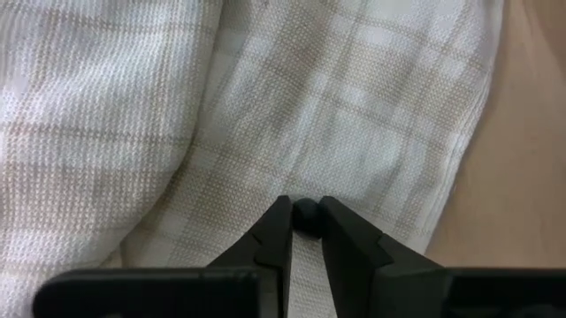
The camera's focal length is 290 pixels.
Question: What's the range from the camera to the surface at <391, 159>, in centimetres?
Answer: approximately 11.8 centimetres

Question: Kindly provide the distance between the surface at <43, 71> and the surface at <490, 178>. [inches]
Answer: approximately 6.8 inches

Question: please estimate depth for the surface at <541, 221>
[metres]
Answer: approximately 0.126 metres

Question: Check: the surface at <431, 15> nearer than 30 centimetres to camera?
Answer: yes

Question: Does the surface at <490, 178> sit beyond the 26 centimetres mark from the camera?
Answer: no

